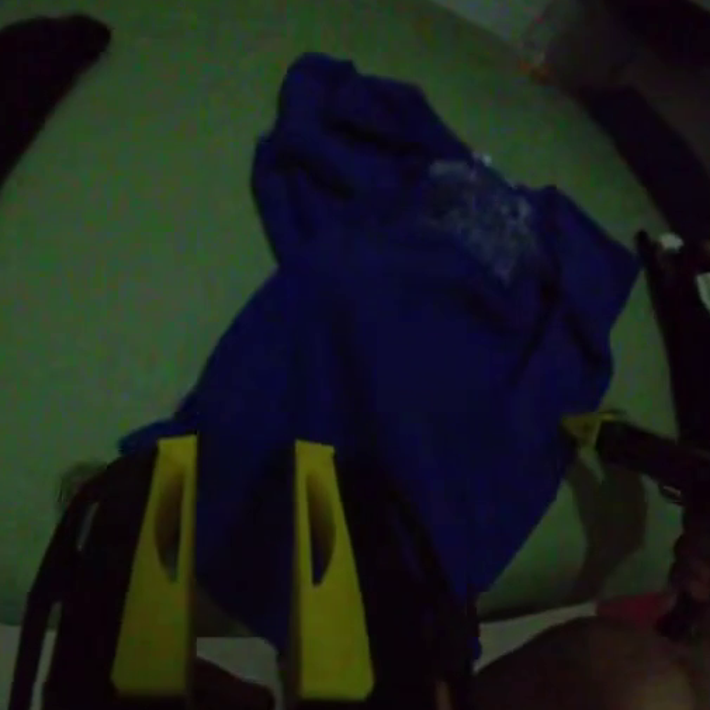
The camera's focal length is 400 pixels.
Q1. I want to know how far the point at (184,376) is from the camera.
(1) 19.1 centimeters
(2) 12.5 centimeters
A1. 1

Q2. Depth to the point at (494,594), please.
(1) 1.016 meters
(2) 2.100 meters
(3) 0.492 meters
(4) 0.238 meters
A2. 4

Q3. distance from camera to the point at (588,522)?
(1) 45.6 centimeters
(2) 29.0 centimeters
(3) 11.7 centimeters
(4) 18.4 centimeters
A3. 2

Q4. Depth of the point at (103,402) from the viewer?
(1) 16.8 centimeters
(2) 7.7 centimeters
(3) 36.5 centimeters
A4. 1

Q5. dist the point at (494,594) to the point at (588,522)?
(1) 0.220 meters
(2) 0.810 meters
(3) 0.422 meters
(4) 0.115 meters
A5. 4

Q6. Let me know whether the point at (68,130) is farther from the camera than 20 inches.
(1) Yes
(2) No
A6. 2

